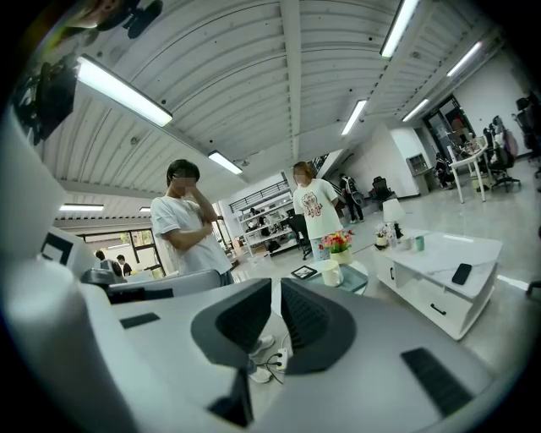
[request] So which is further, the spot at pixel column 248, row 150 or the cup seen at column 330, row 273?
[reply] That would be the spot at pixel column 248, row 150.
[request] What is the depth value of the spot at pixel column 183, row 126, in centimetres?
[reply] I'd say 149 centimetres.
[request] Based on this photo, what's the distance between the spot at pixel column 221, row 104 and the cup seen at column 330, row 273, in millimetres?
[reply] I get 2336 millimetres.
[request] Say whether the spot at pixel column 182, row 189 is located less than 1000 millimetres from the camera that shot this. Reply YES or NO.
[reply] YES.
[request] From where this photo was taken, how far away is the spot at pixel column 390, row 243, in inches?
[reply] Depth: 33 inches.
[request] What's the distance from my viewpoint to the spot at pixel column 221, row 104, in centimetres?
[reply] Around 145 centimetres.
